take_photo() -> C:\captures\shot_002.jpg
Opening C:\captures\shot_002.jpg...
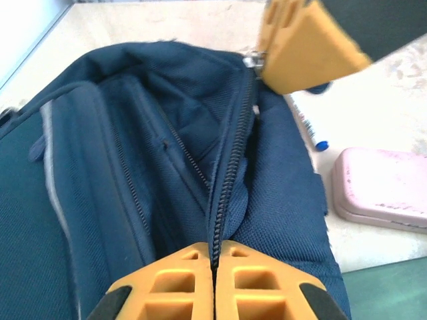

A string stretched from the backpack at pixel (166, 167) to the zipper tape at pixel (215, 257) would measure 2.7 in.
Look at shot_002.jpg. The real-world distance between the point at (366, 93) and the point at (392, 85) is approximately 1.4 in.
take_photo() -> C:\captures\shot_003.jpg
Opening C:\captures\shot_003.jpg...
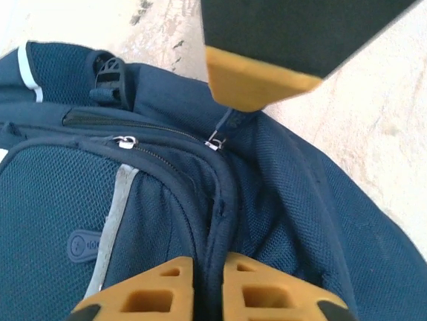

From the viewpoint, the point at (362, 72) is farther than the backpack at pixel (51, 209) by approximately 1.9 in.
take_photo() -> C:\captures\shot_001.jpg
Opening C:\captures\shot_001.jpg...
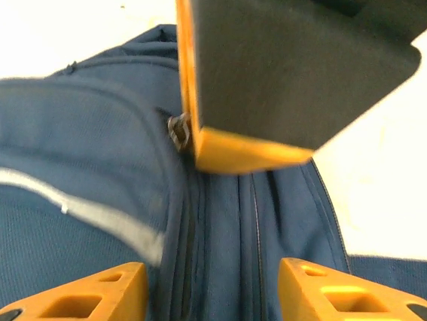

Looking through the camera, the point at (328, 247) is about 5.9 in away.
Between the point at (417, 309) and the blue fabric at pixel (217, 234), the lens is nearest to the point at (417, 309).
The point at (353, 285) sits 2.8 in from the camera.
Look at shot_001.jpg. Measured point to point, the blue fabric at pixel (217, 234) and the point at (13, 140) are 5.1 in apart.
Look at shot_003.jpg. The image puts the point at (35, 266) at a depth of 4.9 in.
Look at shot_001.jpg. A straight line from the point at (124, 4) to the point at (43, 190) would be 11.5 in long.
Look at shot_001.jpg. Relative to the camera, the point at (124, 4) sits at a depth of 14.0 in.
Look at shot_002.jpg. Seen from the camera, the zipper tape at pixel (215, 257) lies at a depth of 3.1 in.
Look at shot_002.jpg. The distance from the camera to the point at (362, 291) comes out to 7.5 in.
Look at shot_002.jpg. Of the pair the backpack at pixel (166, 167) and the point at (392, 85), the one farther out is the point at (392, 85).
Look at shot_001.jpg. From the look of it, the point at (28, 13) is 17.2 in from the camera.
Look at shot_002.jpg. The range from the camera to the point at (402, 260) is 8.6 in.
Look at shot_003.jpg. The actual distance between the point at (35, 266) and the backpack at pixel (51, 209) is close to 1.0 in.
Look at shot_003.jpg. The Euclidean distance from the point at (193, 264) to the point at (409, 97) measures 6.0 in.
